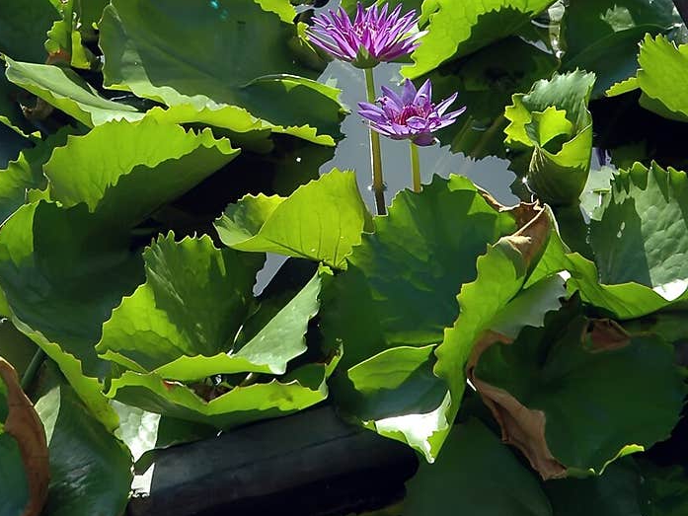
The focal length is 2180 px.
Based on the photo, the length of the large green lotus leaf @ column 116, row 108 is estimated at 1.1 feet.
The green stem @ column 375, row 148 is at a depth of 7.2 feet.
